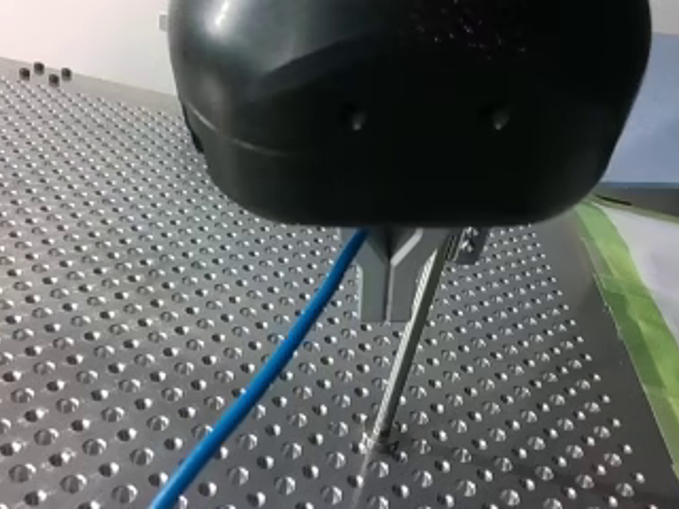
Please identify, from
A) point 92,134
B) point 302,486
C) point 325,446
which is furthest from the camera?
point 92,134

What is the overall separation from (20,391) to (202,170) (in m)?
0.29

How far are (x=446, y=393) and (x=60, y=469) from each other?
190 mm

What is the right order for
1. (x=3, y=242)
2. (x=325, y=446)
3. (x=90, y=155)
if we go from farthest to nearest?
(x=90, y=155), (x=3, y=242), (x=325, y=446)

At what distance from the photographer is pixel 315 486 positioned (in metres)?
0.27

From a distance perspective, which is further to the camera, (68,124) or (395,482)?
(68,124)

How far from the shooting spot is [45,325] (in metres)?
0.33

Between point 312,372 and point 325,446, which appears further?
point 312,372

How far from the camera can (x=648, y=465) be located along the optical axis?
1.068 ft

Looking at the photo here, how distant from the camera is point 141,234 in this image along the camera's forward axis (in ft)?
1.40

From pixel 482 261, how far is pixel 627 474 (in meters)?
0.21

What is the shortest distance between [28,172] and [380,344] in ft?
0.96

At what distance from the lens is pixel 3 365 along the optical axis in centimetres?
29.5

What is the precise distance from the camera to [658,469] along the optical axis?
32.4cm

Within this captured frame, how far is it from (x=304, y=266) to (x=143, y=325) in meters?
0.12

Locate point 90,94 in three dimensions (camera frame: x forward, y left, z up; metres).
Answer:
(0.651, 0.249, 0.160)

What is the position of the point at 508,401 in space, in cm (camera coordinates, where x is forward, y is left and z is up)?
(35.1, -9.2, -8.1)

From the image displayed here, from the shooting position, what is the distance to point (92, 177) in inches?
19.14

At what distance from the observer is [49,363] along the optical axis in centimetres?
30.3

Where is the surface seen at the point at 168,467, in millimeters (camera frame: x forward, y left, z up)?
(263, 70, -88)

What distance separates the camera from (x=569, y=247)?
55.5 cm

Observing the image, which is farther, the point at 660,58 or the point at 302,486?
the point at 660,58

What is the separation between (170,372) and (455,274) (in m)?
0.23
